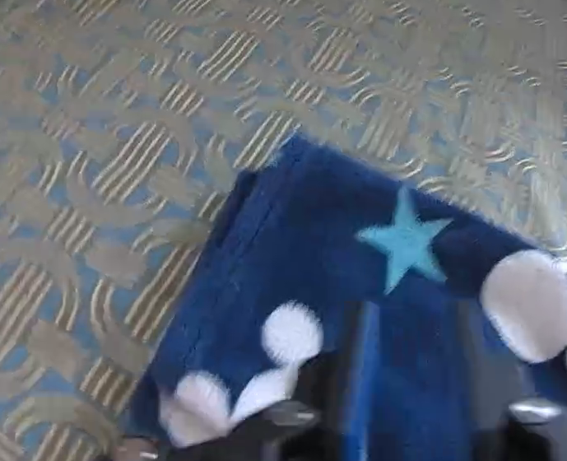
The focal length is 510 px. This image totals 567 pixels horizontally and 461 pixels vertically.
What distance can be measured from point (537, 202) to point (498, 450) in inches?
11.18

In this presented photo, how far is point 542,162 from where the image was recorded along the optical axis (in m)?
0.339

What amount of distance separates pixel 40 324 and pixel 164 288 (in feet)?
0.199

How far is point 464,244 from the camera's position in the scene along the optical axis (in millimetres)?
245

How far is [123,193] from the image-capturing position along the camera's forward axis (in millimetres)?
247

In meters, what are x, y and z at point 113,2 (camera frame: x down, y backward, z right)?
(-0.149, -0.311, -0.124)

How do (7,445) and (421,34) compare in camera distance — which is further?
(421,34)

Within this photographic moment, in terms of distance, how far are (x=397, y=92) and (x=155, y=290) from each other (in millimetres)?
216

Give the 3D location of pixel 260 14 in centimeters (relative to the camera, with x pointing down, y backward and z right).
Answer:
(-15.2, -34.2, -2.2)

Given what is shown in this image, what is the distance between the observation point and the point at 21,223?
0.225 meters

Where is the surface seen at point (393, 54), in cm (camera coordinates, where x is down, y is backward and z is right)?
(-13.2, -36.1, 8.0)

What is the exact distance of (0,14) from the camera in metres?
0.285

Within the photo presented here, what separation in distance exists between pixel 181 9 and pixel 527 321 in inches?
11.42

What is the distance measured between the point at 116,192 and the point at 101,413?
107 mm

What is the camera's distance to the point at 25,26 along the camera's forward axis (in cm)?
28.5

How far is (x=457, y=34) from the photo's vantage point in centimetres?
39.9

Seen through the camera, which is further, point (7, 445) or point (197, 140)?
point (197, 140)

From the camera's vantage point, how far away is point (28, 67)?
27.0cm

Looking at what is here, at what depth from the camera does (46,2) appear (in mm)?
298

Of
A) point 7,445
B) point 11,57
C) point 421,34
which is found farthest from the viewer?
point 421,34

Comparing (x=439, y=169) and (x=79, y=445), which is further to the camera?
(x=439, y=169)

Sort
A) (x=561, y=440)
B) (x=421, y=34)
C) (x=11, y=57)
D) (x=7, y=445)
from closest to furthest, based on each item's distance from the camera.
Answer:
(x=561, y=440), (x=7, y=445), (x=11, y=57), (x=421, y=34)

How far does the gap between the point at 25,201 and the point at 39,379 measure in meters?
0.087
